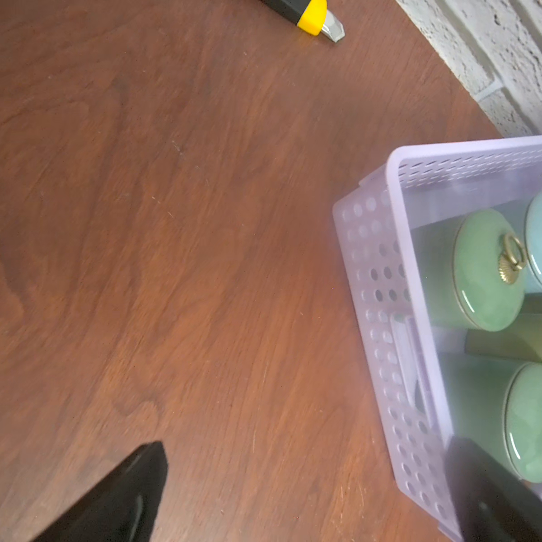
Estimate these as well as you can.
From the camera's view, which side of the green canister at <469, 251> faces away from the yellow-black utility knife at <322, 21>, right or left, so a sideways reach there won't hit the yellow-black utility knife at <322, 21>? Right
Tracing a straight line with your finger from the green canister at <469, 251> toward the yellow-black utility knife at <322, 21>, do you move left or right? Left
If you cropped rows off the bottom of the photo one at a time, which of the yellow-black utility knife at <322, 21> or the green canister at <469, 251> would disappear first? The green canister
